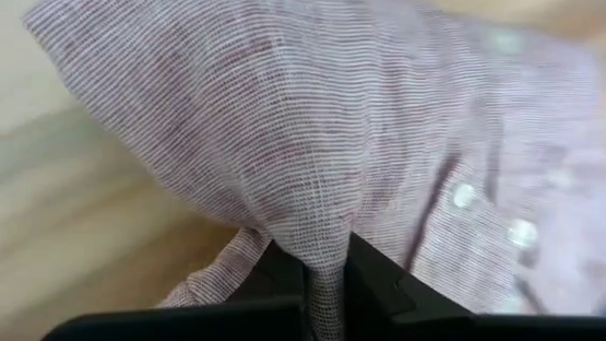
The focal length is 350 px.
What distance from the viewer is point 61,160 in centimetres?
12.7

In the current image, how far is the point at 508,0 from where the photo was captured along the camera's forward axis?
213 millimetres

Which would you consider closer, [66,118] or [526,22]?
[66,118]

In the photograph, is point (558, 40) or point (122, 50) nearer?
point (122, 50)

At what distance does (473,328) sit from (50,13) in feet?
0.343

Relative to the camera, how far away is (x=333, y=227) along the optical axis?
0.086 m

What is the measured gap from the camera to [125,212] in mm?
139

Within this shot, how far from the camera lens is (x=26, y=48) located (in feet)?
0.387

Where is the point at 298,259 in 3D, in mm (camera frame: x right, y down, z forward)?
(-1, 21, 81)

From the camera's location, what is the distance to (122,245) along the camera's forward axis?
14.1cm

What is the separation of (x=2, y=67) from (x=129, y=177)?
0.053 metres

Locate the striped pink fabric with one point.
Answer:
[306, 148]

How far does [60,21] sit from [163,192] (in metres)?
0.076

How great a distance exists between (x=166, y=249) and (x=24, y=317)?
5.6 centimetres

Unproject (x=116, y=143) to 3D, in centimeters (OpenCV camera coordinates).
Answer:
(-7.2, -1.0, 13.5)

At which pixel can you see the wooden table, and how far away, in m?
(43, 202), 0.127 m

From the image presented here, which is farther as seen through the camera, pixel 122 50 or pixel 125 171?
pixel 125 171

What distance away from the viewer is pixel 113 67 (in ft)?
0.289

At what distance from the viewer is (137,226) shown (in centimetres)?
14.2
